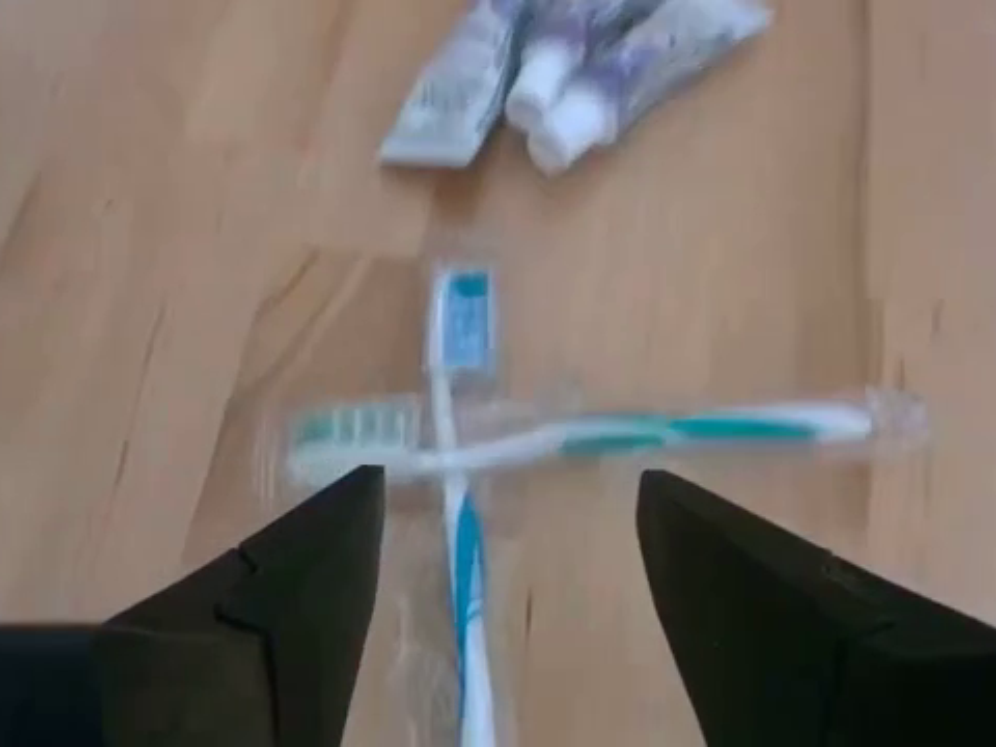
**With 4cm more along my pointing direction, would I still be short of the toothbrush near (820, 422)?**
yep

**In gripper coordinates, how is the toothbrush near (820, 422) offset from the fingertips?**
right by 8.8cm, down by 2.1cm, forward by 7.3cm

